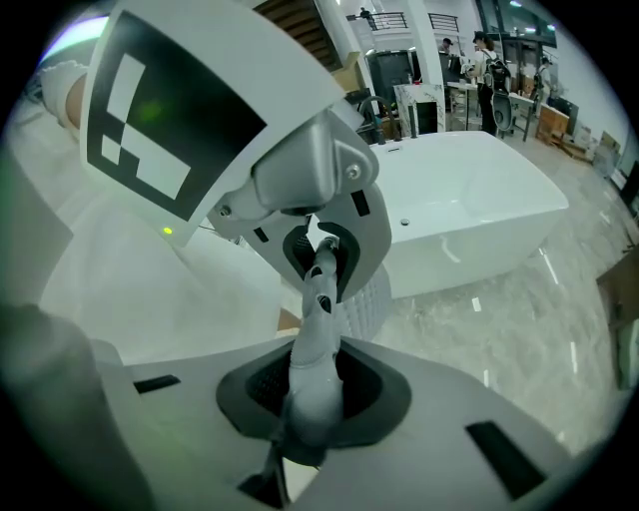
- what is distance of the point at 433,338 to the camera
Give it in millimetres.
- 651 millimetres.
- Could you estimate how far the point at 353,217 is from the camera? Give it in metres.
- 0.100 metres.
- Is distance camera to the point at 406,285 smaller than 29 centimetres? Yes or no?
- No.
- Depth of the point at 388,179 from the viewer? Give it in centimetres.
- 81.4 centimetres.
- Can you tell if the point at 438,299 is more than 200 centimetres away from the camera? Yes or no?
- No.
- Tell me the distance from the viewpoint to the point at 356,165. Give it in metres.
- 0.075 metres.
